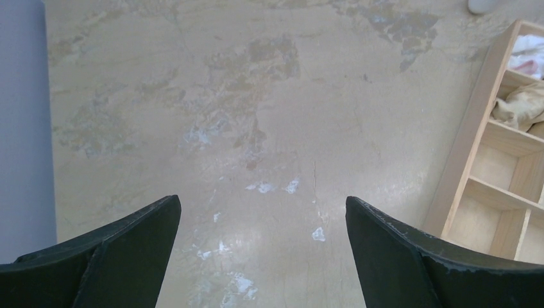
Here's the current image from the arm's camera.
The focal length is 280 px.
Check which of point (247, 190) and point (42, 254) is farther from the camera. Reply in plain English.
Comparing how far point (247, 190) and point (42, 254) are from the camera, the farther is point (247, 190).
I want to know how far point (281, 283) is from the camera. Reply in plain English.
The camera sees point (281, 283) at a depth of 33.5 cm.
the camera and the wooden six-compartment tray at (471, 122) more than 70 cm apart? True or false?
False
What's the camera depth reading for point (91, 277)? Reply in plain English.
From the viewpoint of this photo, point (91, 277) is 7.6 cm away.
